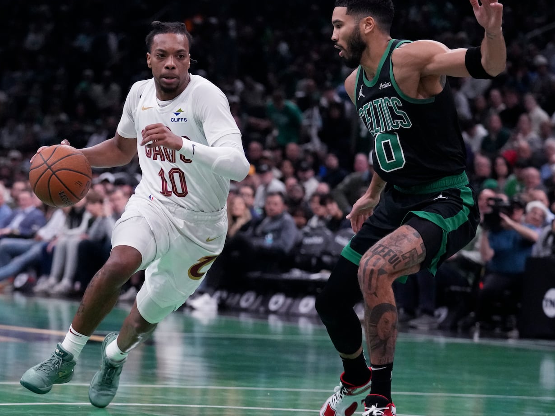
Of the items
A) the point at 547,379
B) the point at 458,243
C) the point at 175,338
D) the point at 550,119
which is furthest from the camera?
the point at 550,119

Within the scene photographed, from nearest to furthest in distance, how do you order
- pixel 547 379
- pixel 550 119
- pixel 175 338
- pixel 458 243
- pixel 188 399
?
1. pixel 458 243
2. pixel 188 399
3. pixel 547 379
4. pixel 175 338
5. pixel 550 119

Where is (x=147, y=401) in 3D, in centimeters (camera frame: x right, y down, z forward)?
(-80, 119, 1281)

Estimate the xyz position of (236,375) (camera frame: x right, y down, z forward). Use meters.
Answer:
(-0.31, 1.28, 15.82)

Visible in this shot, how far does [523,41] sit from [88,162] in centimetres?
2313

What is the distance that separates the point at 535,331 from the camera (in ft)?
77.1

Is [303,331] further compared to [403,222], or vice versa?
[303,331]

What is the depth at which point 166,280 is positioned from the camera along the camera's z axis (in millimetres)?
12251

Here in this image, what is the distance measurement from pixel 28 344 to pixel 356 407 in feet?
22.7

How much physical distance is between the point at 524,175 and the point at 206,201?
14.1 m

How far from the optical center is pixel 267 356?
1853 centimetres

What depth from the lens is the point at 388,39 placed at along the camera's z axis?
37.4 ft

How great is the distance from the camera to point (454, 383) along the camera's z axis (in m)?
16.1

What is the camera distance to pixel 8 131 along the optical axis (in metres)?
46.2

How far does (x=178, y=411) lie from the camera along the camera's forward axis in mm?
12097

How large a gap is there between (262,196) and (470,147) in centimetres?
326

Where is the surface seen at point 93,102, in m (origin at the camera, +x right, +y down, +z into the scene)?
(-3.91, -2.23, 44.08)

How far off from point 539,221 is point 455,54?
14253 millimetres

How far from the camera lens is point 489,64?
9996 millimetres

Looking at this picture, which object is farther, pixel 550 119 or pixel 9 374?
pixel 550 119

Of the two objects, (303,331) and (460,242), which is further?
(303,331)

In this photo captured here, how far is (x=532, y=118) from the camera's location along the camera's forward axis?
29.7 metres

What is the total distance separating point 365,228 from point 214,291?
17968 millimetres
